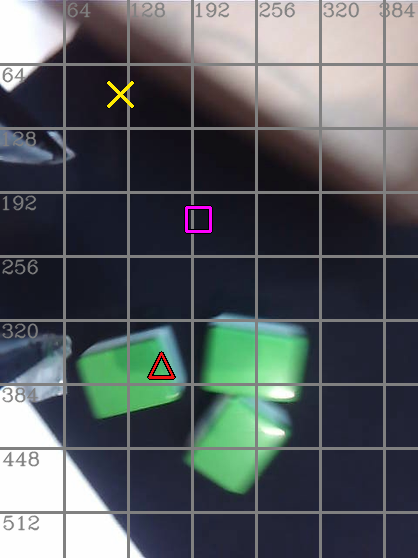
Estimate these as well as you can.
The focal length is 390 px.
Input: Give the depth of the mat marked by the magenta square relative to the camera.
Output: 19.4 centimetres
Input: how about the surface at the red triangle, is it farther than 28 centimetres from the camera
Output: no
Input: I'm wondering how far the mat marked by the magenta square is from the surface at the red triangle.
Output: 7.3 centimetres
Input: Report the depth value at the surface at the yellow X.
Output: 18.4 centimetres
